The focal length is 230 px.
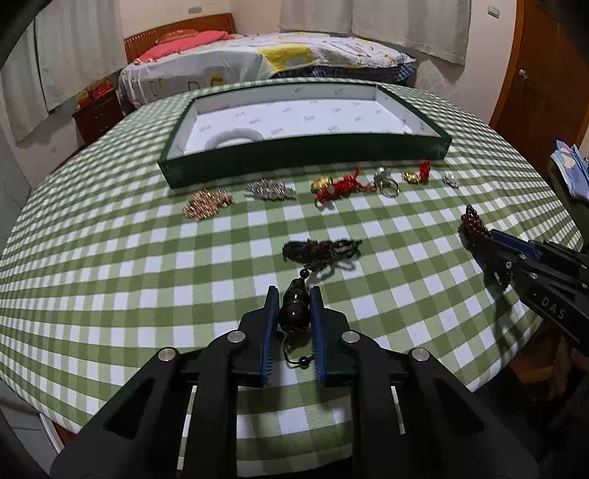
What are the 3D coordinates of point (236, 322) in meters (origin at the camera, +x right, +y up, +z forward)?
(-0.034, -0.050, 0.126)

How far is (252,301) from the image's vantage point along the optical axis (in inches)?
5.31

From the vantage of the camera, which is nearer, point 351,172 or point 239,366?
point 239,366

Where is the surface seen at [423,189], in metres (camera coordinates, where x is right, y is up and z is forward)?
(0.130, 0.049, 0.199)

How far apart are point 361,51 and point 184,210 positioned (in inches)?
49.87

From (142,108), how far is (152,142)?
37.0 centimetres

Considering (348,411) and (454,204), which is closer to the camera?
(348,411)

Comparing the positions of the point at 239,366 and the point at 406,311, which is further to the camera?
the point at 406,311

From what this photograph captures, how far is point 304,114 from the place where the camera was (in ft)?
0.968

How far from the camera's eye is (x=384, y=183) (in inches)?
7.90

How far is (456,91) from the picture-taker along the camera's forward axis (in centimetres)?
108.4

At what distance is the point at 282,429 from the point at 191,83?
1.049m

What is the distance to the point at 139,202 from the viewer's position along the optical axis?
0.631 feet

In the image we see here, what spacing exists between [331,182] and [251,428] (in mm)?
187

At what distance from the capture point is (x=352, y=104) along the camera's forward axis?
0.331m

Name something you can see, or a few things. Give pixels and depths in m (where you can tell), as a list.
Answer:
- red knotted charm [338,186]: 0.183 m
- bed [265,58]: 0.479 m
- wooden door [544,73]
- ring [388,184]
- dark gourd pendant [293,313]: 0.106 m
- wooden nightstand [97,114]

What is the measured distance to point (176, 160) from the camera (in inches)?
6.87

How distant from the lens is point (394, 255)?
154 millimetres
